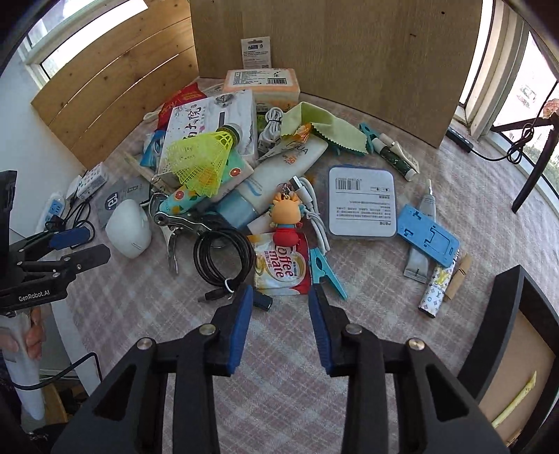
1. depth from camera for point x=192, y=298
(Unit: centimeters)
20.0 cm from the camera.
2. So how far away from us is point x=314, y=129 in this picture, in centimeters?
21.2 cm, roughly.
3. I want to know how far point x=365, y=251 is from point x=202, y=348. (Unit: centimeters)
roughly 17.2 cm
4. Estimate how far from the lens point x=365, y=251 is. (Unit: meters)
Roughly 0.196 m from the viewpoint.
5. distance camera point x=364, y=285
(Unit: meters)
Approximately 0.183 m.
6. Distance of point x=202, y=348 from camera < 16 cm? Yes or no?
yes
